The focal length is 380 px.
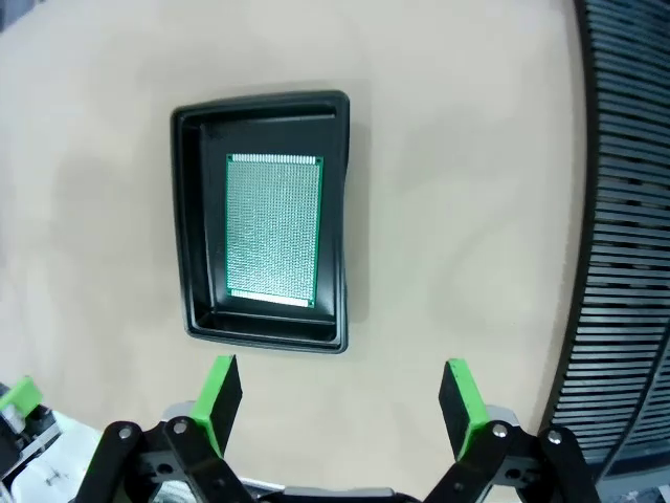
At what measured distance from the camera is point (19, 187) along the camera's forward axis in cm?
35.2

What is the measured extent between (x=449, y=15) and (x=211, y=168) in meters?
0.224

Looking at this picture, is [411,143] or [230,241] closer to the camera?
[411,143]

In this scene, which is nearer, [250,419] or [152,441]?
[152,441]

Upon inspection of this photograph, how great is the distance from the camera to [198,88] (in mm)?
278

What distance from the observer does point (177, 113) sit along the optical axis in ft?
0.837

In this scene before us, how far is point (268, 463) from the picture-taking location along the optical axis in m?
0.364

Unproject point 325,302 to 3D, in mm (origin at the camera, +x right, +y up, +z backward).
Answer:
(-7, -32, -300)

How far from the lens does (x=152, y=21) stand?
269 mm

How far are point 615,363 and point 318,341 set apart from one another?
0.823ft

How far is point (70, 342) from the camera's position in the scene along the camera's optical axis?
1.285 ft

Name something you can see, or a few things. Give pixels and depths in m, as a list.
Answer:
- tray [190, 232]: 0.285 m
- rack [628, 210]: 0.214 m

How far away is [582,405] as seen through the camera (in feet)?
0.840

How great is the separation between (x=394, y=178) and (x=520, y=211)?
3.88 inches

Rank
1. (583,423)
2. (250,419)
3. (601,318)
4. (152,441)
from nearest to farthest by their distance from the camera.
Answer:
(152,441), (601,318), (583,423), (250,419)

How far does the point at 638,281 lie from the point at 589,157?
10.4 cm

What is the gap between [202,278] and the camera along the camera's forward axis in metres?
0.305

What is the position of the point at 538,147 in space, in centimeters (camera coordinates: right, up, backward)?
(15.1, 8.5, -23.8)
